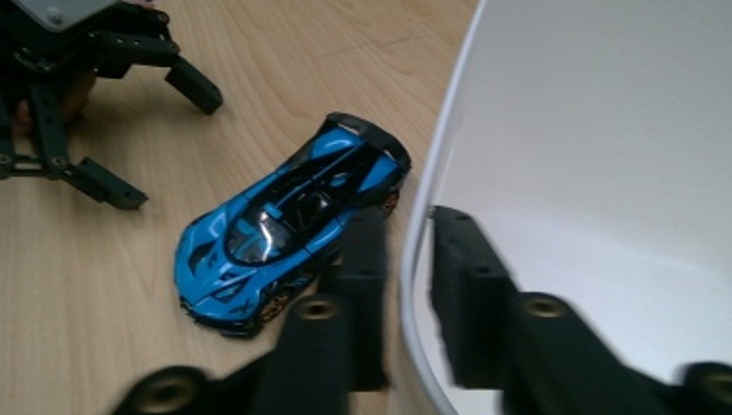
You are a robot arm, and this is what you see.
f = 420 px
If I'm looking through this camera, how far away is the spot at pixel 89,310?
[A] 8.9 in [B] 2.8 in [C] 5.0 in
[A]
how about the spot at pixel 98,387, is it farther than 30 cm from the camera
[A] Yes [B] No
[B]
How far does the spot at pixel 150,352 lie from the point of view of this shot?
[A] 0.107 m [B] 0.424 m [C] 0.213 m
[C]
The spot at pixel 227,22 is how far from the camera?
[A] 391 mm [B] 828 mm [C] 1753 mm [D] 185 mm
[A]
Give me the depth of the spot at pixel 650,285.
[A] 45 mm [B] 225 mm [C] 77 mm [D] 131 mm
[B]
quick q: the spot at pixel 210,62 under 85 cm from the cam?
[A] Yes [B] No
[A]
